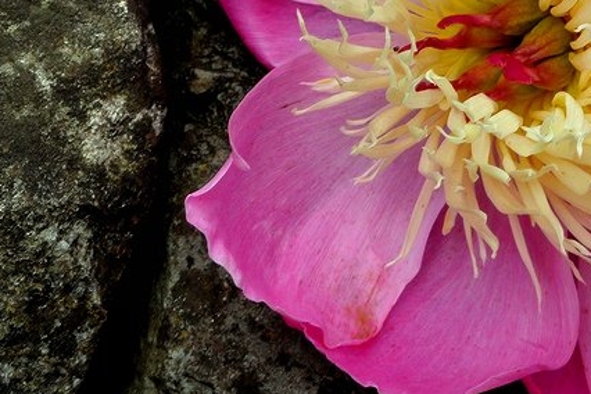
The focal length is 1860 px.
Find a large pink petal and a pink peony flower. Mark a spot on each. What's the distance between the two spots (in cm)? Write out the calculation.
Large pink petal: pixel (310, 210), depth ≈ 30.1 cm
Pink peony flower: pixel (575, 50), depth ≈ 29.2 cm
Gap across the image ≈ 5.0 cm
Depth gap = 30.1 - 29.2 = 0.9 cm
Straight-line distance = sqrt(gap across the image^2 + depth gap^2) = sqrt(5.0^2 + 0.9^2) = 5.1 cm
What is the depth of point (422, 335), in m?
0.299
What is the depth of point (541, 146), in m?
0.279
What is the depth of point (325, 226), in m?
0.300
